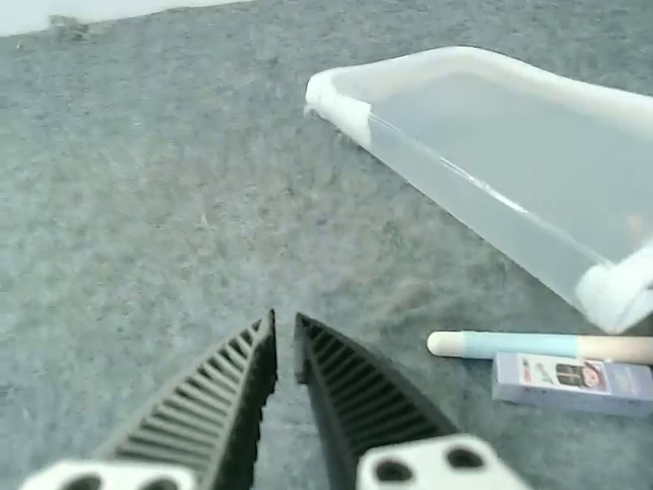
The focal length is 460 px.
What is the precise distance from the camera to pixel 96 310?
0.225 m

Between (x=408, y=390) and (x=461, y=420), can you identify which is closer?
(x=408, y=390)

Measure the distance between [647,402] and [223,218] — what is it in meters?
0.203

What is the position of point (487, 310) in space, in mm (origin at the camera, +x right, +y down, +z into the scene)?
(70, 27, 201)

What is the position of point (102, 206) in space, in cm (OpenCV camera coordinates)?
(-12.5, -2.3, 25.8)

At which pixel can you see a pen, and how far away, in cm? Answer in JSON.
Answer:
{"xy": [531, 346], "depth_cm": 18.8}

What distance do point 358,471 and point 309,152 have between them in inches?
8.09

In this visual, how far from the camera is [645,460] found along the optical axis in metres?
0.169

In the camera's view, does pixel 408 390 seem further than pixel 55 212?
No

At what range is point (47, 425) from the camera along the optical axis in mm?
199

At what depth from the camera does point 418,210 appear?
23.1 cm

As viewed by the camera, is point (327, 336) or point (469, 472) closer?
point (469, 472)

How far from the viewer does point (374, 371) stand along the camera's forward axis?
10.0 cm

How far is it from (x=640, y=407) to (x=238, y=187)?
208mm

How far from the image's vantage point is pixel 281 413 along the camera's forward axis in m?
0.191

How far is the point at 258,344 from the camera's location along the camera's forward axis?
11.0 centimetres

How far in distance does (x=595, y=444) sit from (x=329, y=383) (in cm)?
13.4

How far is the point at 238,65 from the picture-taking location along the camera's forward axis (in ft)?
1.079
